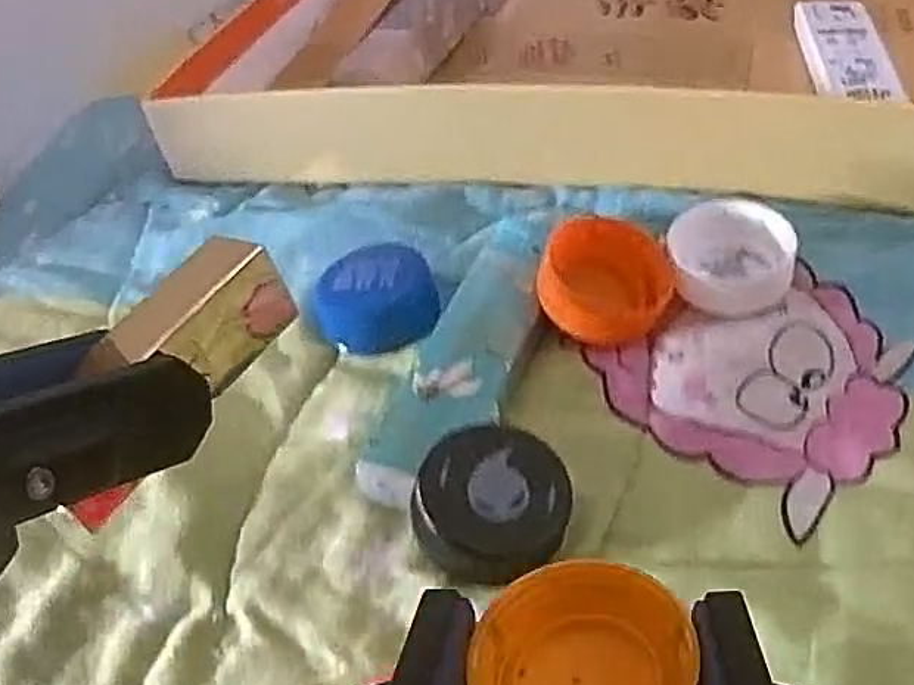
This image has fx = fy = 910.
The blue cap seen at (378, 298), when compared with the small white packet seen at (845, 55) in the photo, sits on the left.
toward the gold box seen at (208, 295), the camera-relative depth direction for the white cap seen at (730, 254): closer
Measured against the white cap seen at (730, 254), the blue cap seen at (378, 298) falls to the left in the image.
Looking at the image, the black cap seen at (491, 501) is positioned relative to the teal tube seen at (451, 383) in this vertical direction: down.
